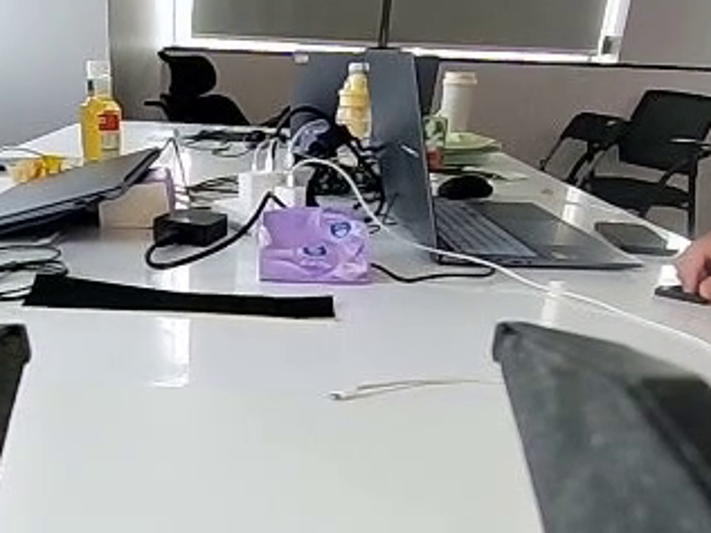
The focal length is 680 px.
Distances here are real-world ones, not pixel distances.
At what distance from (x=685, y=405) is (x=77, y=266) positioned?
69.3 centimetres

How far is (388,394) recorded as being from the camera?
487mm

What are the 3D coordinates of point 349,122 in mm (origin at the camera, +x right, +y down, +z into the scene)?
(-15, -282, 1364)

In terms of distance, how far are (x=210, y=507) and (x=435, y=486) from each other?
127 millimetres

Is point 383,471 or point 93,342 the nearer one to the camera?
point 383,471

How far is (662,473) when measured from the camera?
0.219 ft

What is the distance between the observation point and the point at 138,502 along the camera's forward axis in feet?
1.119

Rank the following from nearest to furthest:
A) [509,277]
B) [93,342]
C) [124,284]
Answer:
[93,342], [124,284], [509,277]

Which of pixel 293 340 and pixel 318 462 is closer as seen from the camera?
pixel 318 462

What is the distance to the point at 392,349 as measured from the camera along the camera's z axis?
567 mm

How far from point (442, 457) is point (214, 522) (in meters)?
0.149

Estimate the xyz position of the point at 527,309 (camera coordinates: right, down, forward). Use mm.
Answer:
(166, 43, 689)

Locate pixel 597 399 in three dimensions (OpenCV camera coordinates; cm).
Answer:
(2.6, 1.5, 7.8)

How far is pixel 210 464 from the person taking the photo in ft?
1.254

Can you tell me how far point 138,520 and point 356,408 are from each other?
0.177m

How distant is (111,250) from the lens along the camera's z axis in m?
0.747

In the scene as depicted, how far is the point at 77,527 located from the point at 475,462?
0.758 ft

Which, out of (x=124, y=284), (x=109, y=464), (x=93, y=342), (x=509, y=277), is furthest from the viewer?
(x=509, y=277)

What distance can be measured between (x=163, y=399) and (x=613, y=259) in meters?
0.604

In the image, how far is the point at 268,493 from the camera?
0.363m

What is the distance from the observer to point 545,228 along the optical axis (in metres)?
0.976

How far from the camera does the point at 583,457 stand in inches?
3.12

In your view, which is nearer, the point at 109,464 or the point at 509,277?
the point at 109,464
